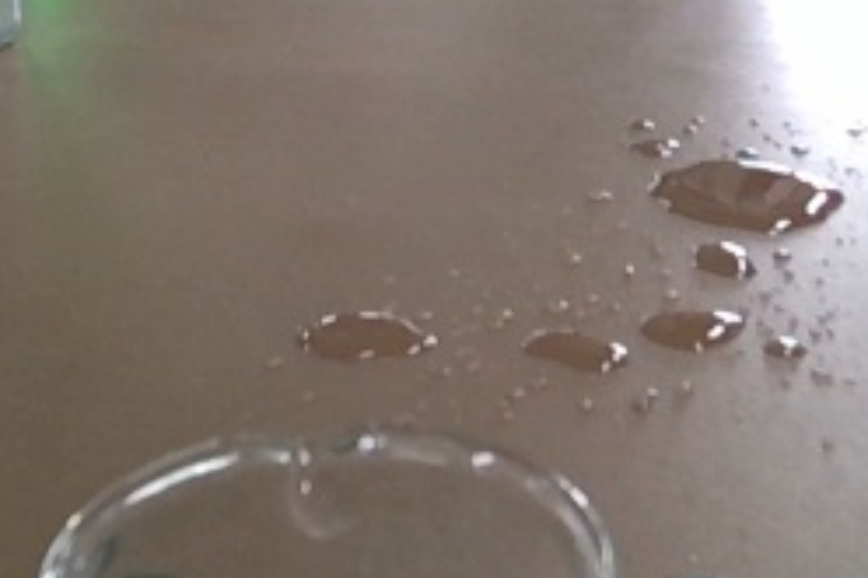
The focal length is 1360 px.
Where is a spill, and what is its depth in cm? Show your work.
Location: (750, 194)
Edge pixels: (656, 182), (837, 205)
Size in pixels = √((837 - 656)² + (205 - 182)²) = 182 px
True size ≈ 5.3 cm
Depth = focal length × true size / size in pixels = 1360 × 5.3 / 182 = 39.6 cm
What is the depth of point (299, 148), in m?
0.43
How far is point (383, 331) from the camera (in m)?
0.30
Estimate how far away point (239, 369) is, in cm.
28.2
